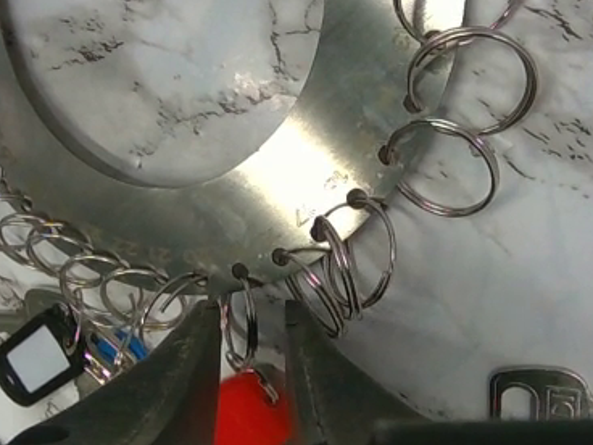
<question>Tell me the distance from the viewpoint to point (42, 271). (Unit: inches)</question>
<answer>Its depth is about 7 inches.</answer>
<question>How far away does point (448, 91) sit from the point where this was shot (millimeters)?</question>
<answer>I'd estimate 124 millimeters.</answer>
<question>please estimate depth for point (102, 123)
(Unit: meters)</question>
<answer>0.16 meters or so.</answer>
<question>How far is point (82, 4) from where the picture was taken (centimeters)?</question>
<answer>That's 15 centimeters.</answer>
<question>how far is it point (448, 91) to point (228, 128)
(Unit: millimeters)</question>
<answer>Approximately 50 millimeters.</answer>
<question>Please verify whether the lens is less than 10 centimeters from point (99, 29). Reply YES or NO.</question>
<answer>NO</answer>
